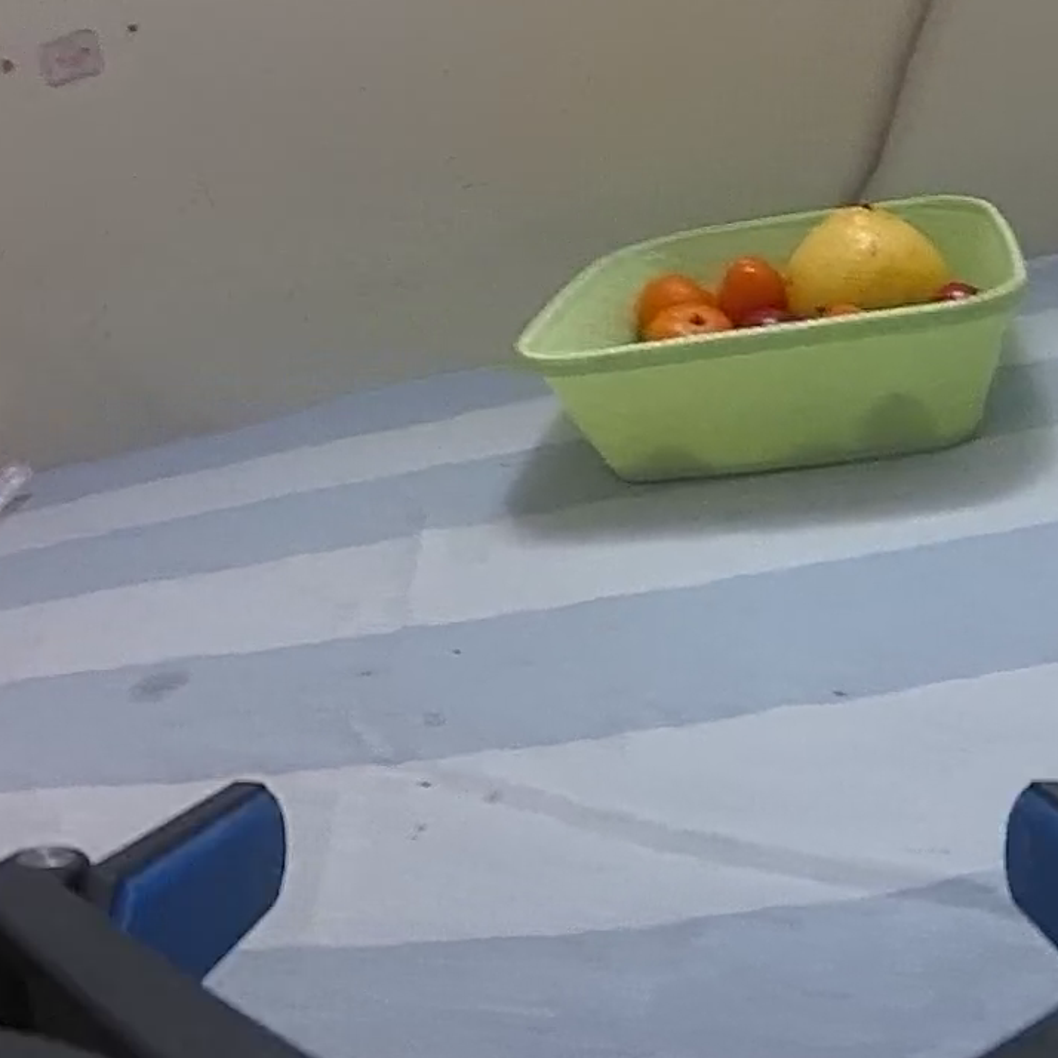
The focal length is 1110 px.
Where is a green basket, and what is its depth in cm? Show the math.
Pixel: (900, 378)
Opposite edges: (541, 372), (1016, 312)
Span in the image = sqrt((1016 - 541)^2 + (372 - 312)^2) = 479 px
Physical span ≈ 15.9 cm
Depth = focal length * physical span / span in the image = 1110 * 15.9 / 479 = 36.8 cm
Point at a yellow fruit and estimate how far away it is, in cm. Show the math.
Pixel: (867, 258)
Opposite edges: (787, 264), (938, 251)
Span in the image = sqrt((938 - 787)^2 + (264 - 251)^2) = 152 px
Physical span ≈ 6.1 cm
Depth = focal length * physical span / span in the image = 1110 * 6.1 / 152 = 44.5 cm
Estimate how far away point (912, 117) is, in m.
0.514
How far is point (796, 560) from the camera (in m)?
0.330
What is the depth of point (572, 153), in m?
0.526
